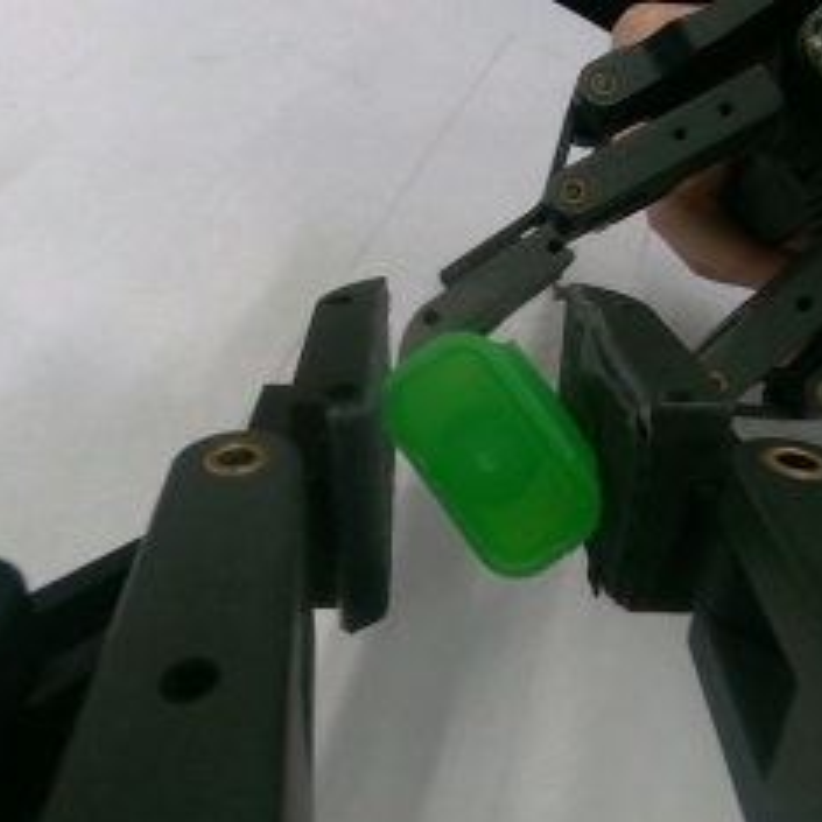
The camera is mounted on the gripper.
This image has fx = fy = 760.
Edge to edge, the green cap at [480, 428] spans 0.019 meters.
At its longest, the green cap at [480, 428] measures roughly 0.030 meters.
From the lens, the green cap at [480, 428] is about 0.094 meters away.
